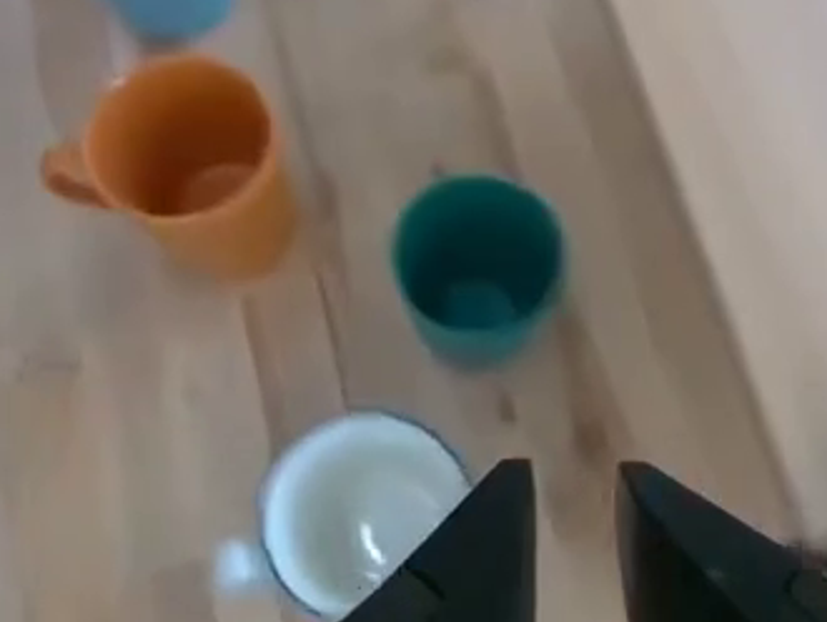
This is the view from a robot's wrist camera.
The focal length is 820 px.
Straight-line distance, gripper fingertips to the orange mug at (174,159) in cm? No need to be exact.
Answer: Something like 40 cm.
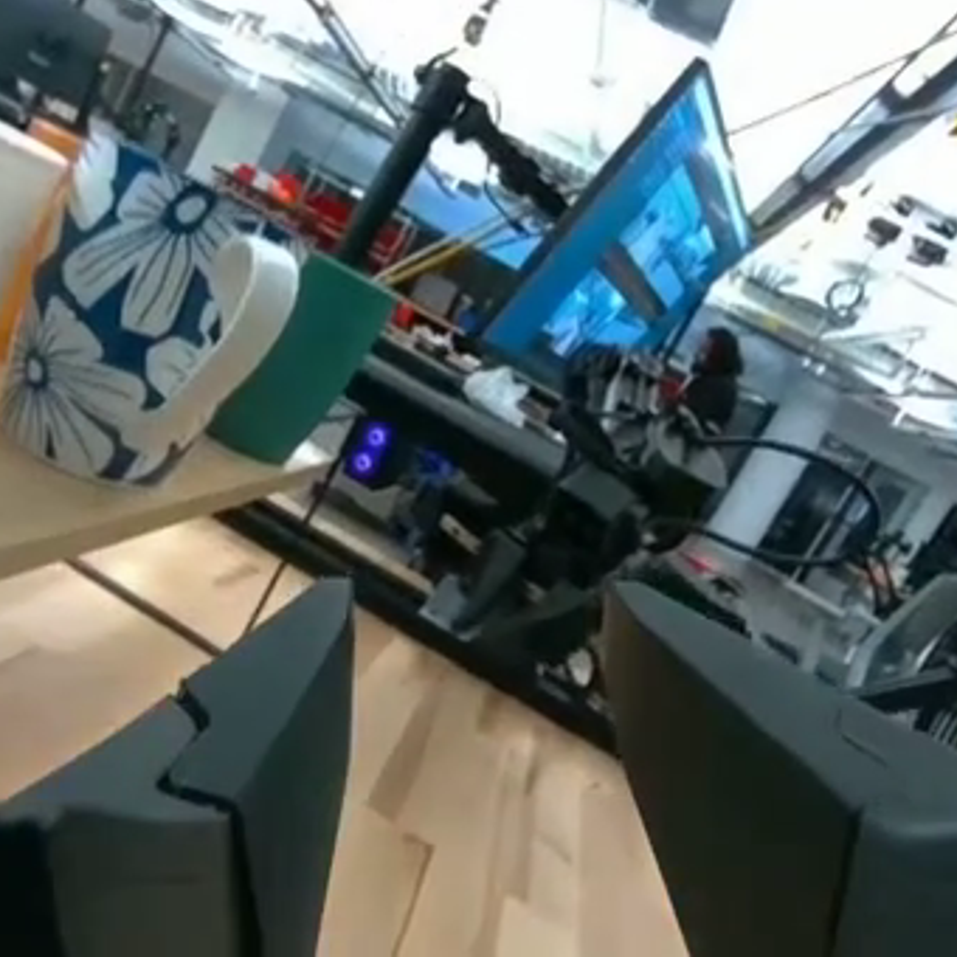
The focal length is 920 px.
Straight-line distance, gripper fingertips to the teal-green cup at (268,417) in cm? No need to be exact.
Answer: Something like 36 cm.
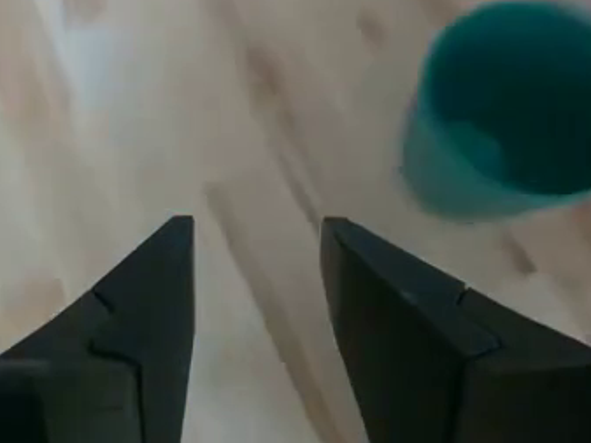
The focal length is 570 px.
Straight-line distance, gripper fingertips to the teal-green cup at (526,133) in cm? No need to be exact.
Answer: Something like 21 cm.
